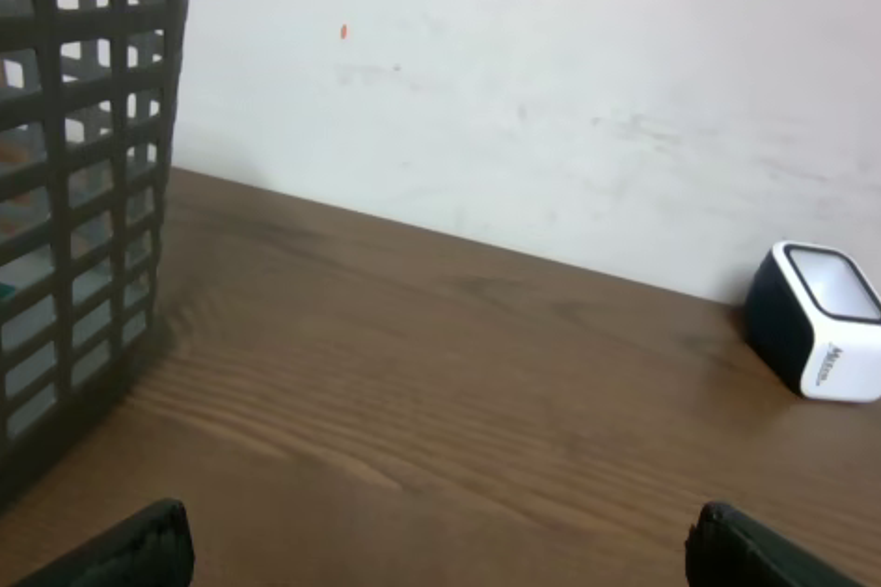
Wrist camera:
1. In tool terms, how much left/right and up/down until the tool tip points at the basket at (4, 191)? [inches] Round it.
5 inches to the left; 1 inch up.
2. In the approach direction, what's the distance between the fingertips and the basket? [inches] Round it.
4 inches.
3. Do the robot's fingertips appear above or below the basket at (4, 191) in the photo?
The robot's fingertips appear below the basket at (4, 191) in the photo.
